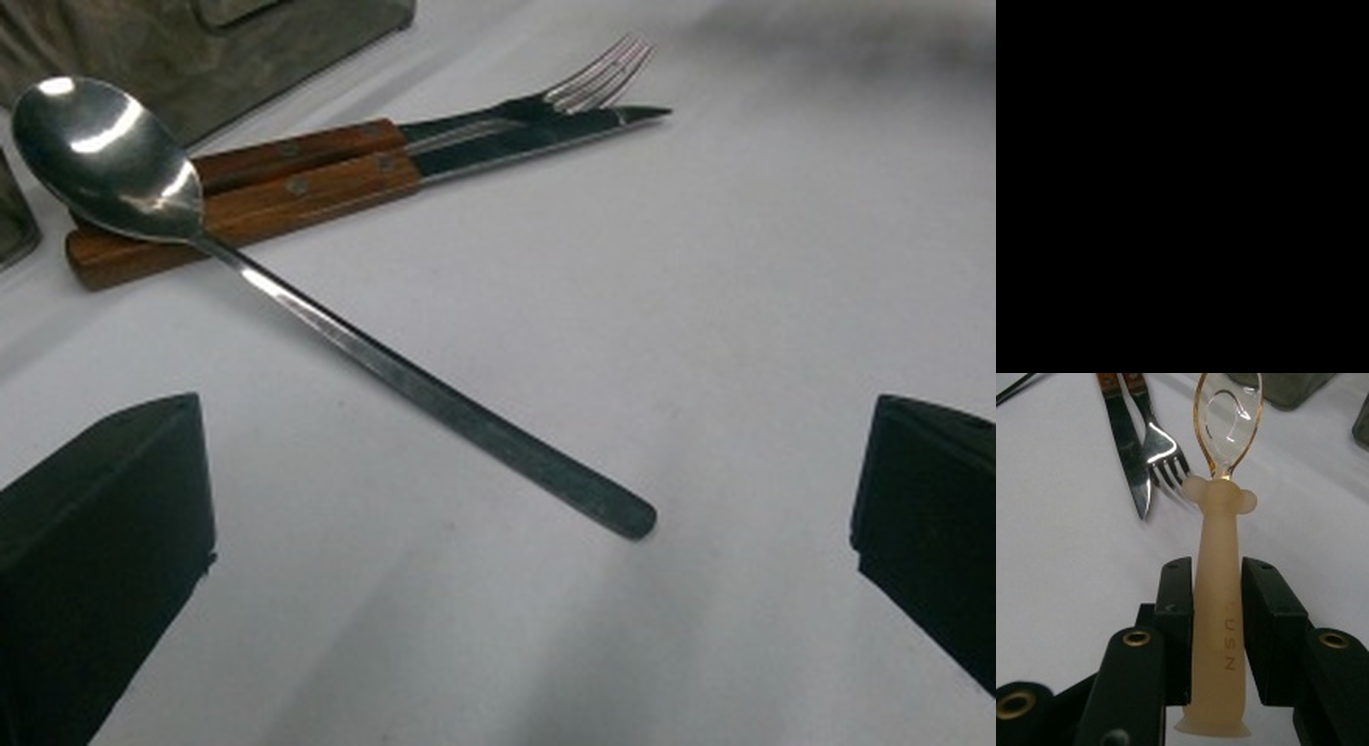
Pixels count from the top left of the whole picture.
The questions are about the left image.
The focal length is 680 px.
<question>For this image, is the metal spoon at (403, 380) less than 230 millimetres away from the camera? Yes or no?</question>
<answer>yes</answer>
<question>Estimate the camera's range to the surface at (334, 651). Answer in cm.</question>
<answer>12.2 centimetres or so.</answer>
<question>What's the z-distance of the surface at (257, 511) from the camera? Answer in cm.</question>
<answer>Around 13.7 centimetres.</answer>
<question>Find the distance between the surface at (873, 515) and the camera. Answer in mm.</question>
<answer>About 79 millimetres from the camera.</answer>
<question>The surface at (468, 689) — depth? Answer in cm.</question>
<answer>Approximately 12.2 centimetres.</answer>
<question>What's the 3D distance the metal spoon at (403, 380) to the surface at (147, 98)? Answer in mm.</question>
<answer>Just about 113 millimetres.</answer>
